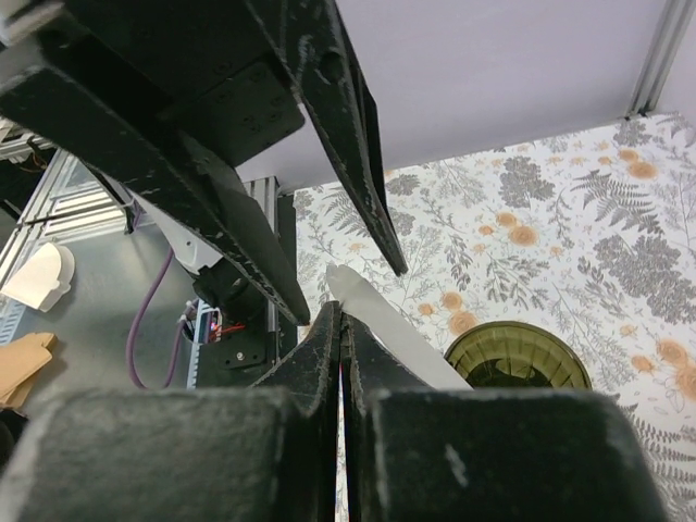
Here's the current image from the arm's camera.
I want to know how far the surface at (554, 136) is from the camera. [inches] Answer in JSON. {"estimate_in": 30.5}
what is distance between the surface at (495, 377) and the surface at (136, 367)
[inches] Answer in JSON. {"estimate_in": 20.5}
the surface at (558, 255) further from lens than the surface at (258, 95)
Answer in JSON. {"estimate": true}
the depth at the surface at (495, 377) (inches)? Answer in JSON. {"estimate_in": 14.4}
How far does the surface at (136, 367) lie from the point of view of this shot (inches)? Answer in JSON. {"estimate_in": 24.9}
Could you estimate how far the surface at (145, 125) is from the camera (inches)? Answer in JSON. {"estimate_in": 4.9}
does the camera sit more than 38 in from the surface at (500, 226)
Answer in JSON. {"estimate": false}
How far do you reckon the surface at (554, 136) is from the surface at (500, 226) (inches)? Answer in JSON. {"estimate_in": 9.7}
